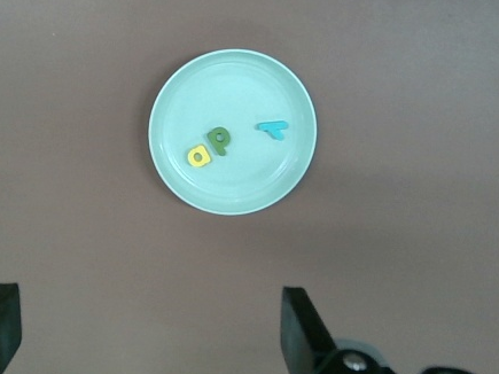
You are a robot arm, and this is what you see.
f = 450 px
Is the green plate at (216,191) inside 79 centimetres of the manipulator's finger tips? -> Yes
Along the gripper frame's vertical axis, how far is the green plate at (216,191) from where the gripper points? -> Down: 5.5 centimetres
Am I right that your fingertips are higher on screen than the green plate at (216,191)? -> No
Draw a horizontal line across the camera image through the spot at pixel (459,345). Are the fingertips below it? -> No
